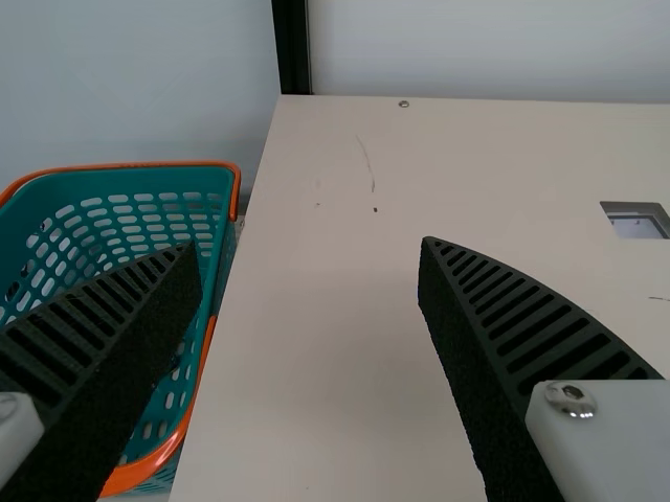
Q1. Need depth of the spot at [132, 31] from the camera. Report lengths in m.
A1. 0.550

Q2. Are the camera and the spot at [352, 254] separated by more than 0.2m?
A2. yep

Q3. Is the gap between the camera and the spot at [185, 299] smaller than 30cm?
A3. yep

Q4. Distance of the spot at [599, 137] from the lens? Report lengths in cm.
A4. 49.8

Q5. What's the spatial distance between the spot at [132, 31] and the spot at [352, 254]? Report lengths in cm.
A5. 45.3

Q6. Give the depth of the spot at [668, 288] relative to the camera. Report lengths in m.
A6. 0.353

